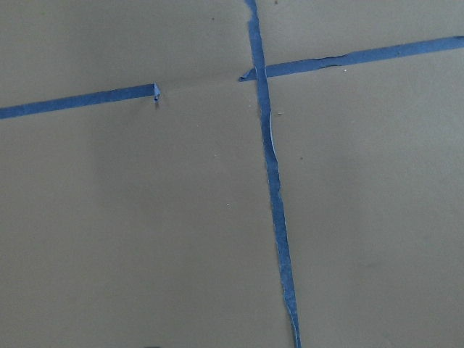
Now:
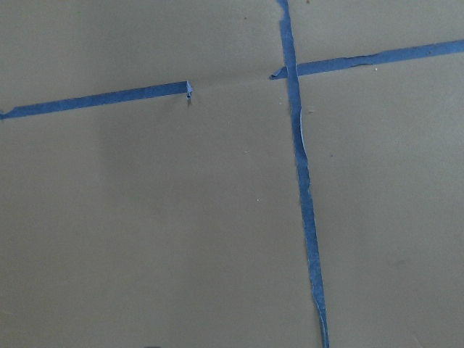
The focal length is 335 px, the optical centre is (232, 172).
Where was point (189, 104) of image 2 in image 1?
[157, 107]
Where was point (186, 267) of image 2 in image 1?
[156, 274]
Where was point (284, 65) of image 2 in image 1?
[253, 67]
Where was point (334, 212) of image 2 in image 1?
[305, 216]
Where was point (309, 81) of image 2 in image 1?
[278, 83]
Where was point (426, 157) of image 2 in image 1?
[396, 159]
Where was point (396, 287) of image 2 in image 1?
[367, 290]
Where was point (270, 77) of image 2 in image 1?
[238, 79]
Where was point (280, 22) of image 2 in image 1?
[248, 22]
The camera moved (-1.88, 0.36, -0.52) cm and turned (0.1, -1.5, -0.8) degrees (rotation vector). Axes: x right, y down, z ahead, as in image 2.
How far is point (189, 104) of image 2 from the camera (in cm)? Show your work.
Same point in image 1: (157, 107)
Lens distortion: small
Corrected for the turn = (157, 107) rotated by (-0.1, 1.5, 0.8) degrees = (167, 107)
Disparity in x = 167 - 189 = -22 px
Pixels from centre = 167 - 232 = -65 px
Depth = (focal length · move right - pixels from centre · move ahead) / disparity = (335 · (-1.88) - (-65) · (-0.52)) / (-22) = (-629.8 - 33.8) / (-22) = -663.6 / (-22) = 30.2 cm
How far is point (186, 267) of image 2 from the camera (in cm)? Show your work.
Same point in image 1: (156, 274)
Lens distortion: small
Corrected for the turn = (156, 274) rotated by (-0.1, 1.5, 0.8) degrees = (164, 273)
Disparity in x = 164 - 186 = -22 px
Pixels from centre = 164 - 232 = -68 px
Depth = (focal length · move right - pixels from centre · move ahead) / disparity = (335 · (-1.88) - (-68) · (-0.52)) / (-22) = (-629.8 - 35.36) / (-22) = -665.16 / (-22) = 30.2 cm
